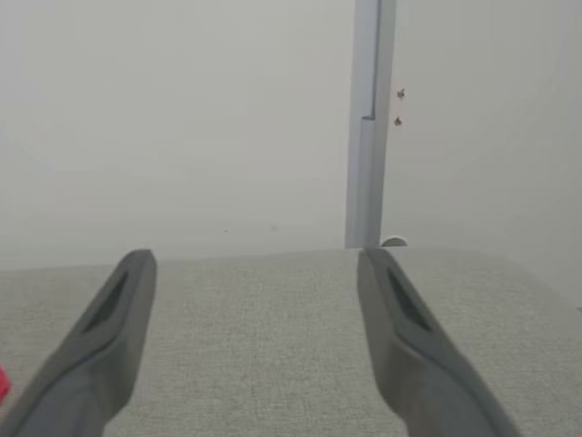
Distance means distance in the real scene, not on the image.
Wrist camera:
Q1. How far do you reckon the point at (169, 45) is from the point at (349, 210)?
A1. Approximately 334 mm

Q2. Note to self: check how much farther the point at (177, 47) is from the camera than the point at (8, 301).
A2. Approximately 160 mm

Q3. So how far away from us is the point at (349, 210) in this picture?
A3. Approximately 718 mm

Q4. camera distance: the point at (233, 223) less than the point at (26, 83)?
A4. No

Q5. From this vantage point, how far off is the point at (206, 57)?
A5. Approximately 589 mm

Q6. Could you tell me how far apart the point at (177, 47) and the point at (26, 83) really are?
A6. Approximately 186 mm

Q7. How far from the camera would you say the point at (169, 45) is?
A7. Approximately 574 mm

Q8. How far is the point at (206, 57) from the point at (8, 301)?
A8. Approximately 351 mm

